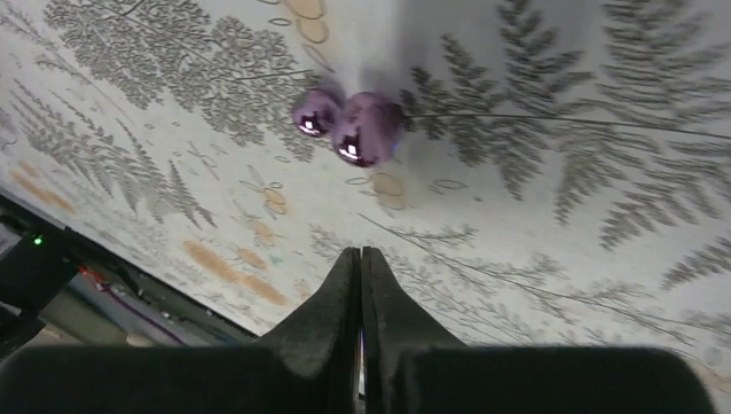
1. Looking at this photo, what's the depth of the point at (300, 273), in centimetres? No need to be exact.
~25cm.
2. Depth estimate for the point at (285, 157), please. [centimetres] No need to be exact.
~17cm.
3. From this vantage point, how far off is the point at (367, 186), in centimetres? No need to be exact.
~16cm.
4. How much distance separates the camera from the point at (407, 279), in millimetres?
~192mm.
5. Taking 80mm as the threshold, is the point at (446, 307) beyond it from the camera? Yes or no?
Yes.
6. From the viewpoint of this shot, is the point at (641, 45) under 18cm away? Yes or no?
Yes.
